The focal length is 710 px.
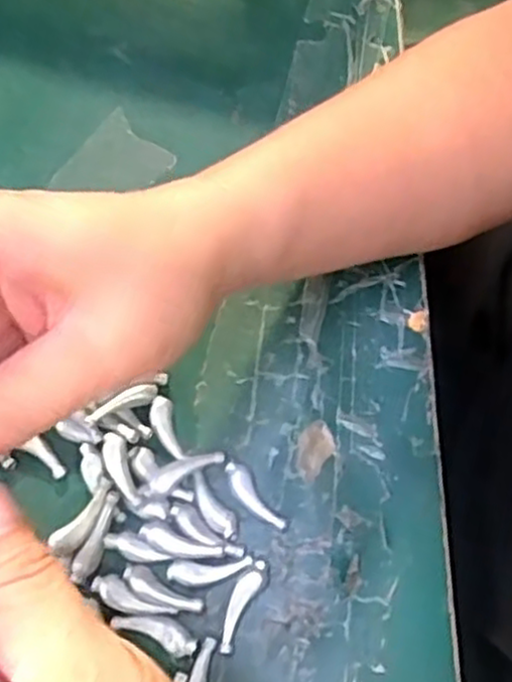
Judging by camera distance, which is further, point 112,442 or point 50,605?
point 112,442

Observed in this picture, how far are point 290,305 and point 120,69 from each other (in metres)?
0.157

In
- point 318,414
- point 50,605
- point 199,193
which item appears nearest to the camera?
point 50,605

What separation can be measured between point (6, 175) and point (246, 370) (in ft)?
0.489

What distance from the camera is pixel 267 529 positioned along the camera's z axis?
11.07 inches

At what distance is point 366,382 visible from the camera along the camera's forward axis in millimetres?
296

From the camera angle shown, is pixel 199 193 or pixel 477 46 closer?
pixel 199 193

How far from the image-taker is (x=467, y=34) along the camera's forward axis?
28.3 centimetres

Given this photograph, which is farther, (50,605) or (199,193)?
(199,193)

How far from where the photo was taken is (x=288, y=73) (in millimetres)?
350

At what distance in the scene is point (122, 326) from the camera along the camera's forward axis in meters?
0.205

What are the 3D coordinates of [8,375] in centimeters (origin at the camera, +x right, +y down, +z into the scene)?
(-6.4, 0.7, 20.6)

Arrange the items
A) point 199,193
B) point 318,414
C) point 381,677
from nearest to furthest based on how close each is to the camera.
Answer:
point 199,193
point 381,677
point 318,414

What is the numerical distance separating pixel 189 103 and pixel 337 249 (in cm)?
13.4

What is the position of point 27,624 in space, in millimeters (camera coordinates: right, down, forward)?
(-50, 63, 189)

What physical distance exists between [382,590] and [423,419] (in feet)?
0.207

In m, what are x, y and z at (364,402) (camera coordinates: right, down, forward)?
(0.045, 0.024, 0.294)

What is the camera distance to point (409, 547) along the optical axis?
275 mm

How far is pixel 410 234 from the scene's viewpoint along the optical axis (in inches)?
11.02

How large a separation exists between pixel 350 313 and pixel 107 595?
0.445ft

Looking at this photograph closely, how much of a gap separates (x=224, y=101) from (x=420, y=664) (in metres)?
0.256

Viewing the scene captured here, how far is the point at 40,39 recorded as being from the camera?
36.7 centimetres

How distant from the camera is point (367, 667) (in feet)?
0.868
